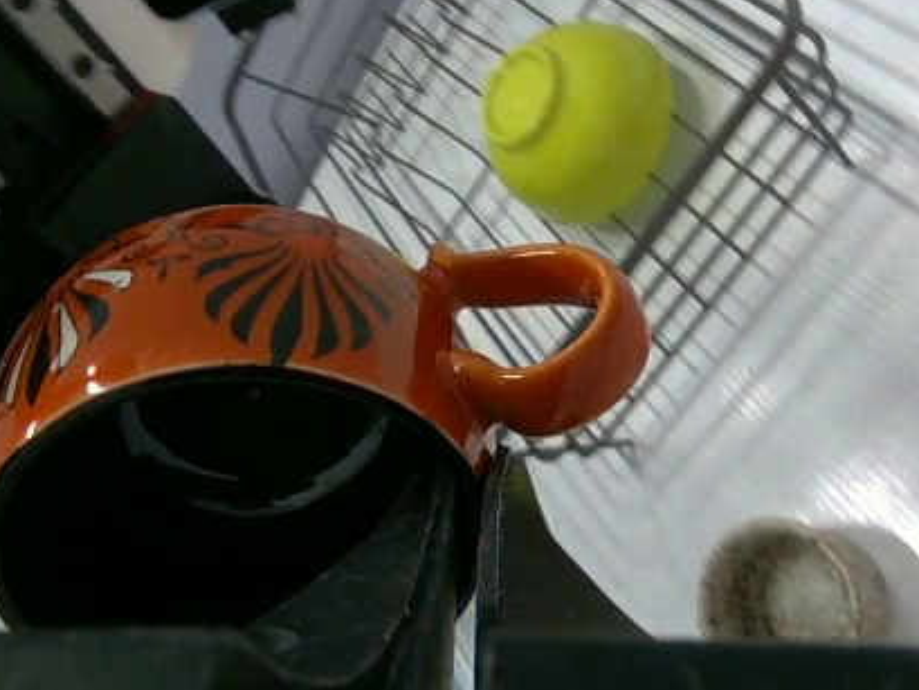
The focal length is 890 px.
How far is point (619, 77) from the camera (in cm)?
43.9
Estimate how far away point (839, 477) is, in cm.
38.7
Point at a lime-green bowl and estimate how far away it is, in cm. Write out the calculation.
Position in the image: (576, 106)
Endpoints: (577, 23), (577, 221)
Apparent span = 221 − 23 = 198 px
True span ≈ 10.0 cm
Distance from the camera = focal length × true span ÷ apparent span = 890 × 10.0 ÷ 198 = 44.9 cm
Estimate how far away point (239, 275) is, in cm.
12.5
